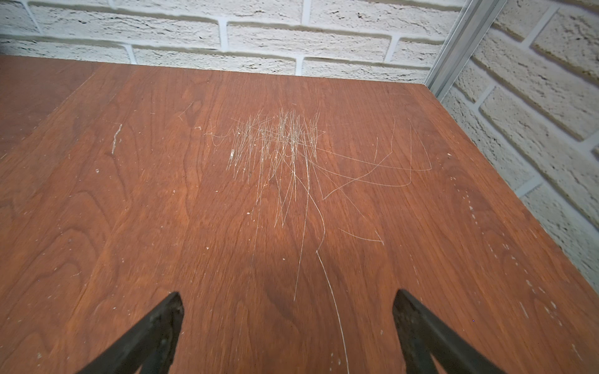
What's the z-distance of pixel (x=183, y=332) from the camera? Round it. Tell me briefly.
14 cm or so.
Tell me which of pixel (x=414, y=204) and the table near (x=97, y=227) sits nearer to the lens. Tell me briefly.
The table near (x=97, y=227) is closer to the camera.
Order pixel (x=312, y=50) and pixel (x=58, y=218) by distance to the camera: which is closest? Tell me briefly.
The closer one is pixel (x=58, y=218).
I'd like the distance from the camera to pixel (x=187, y=151). Round it. Tell me briefly.
Pixel (x=187, y=151) sits about 24 cm away.
Pixel (x=58, y=218) to the table near (x=97, y=227), how far? Round it. Tell me briefly.
Around 4 cm.
Could you estimate how far pixel (x=206, y=296) is from the camera? Round it. Tell me briefly.
Maybe 16 cm.
Work out how far pixel (x=183, y=332) is from pixel (x=348, y=332). Round it. Tell me briefly.
Estimated: 12 cm.
Pixel (x=348, y=332) — depth? Round it. Tell me briefly.
Roughly 15 cm.
